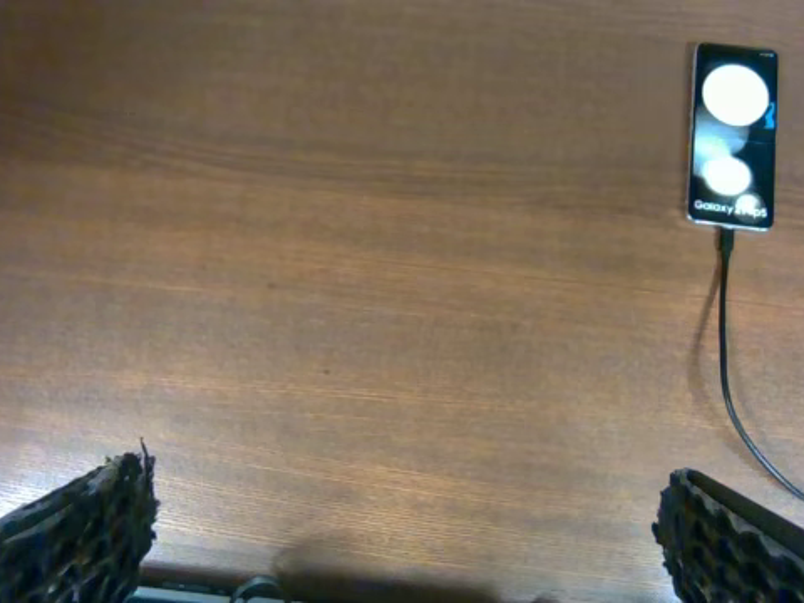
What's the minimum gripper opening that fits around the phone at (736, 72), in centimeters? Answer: 7.0 cm
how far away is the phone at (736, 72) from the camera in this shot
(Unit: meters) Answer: 0.469 m
